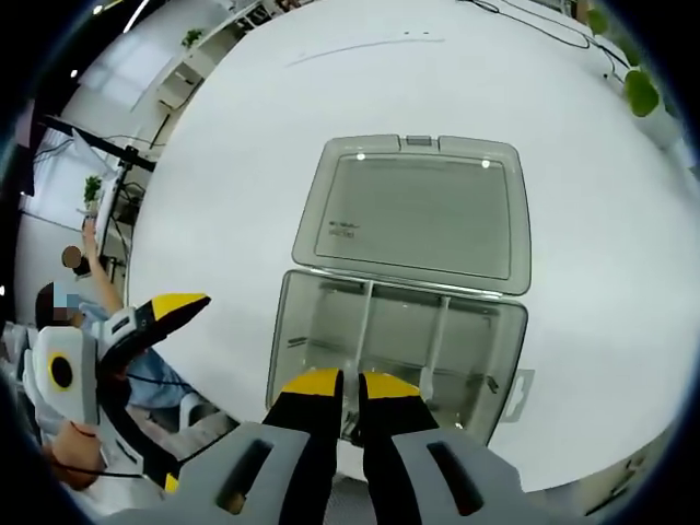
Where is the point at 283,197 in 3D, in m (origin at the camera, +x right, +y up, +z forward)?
(-0.070, 0.074, 0.228)

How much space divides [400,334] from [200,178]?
0.376 metres

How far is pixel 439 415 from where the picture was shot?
0.144m

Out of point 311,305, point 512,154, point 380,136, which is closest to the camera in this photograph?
point 512,154

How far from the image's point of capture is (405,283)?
0.144 metres

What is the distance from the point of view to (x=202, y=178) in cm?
30.4

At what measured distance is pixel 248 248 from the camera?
0.769 ft

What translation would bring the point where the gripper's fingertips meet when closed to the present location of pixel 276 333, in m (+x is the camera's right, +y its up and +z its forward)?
(-0.056, 0.016, 0.027)

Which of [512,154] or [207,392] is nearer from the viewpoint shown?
[512,154]

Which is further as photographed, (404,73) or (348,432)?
(404,73)

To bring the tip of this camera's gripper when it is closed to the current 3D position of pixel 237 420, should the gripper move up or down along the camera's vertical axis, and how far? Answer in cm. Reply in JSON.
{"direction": "down", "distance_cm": 12.1}

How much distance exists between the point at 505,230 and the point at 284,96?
340 mm

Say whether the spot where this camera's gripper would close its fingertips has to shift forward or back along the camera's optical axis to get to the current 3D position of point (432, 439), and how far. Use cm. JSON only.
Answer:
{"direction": "back", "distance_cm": 7.4}

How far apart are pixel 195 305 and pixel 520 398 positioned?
224 millimetres

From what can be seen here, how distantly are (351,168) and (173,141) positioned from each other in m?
0.616

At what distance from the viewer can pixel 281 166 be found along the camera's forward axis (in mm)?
238

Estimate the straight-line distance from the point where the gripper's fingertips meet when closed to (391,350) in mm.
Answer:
49

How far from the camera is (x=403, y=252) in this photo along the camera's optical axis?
15.0 centimetres

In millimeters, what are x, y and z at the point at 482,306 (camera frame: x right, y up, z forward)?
(96, -28, 148)

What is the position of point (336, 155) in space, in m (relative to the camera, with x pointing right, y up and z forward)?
(-0.012, 0.095, 0.180)

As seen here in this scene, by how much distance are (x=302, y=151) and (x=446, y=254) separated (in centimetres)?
19.0

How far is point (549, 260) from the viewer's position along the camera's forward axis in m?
0.133

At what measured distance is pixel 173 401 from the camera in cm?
57.0

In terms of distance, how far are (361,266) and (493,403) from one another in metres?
0.130

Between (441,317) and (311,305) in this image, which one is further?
(311,305)

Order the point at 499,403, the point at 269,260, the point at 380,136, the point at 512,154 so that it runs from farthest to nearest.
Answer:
the point at 269,260
the point at 380,136
the point at 512,154
the point at 499,403

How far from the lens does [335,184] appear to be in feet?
0.583
